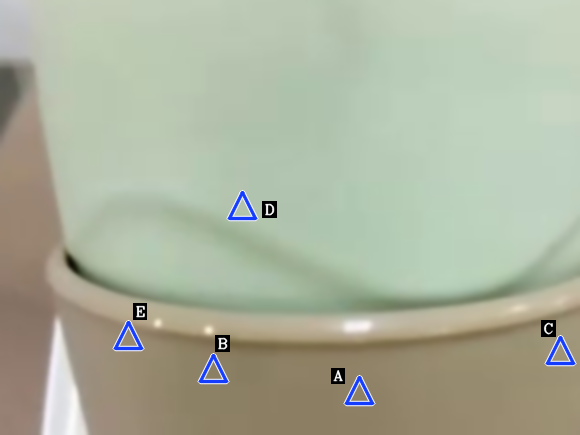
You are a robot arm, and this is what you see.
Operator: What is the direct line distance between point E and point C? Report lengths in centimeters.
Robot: 4.6 centimetres.
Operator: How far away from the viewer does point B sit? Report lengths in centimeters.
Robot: 6.4 centimetres.
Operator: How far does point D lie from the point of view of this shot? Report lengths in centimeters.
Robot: 6.5 centimetres.
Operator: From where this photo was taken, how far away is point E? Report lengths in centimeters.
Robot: 6.7 centimetres.
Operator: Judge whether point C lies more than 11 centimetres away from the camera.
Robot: No.
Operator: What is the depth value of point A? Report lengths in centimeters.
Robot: 6.3 centimetres.
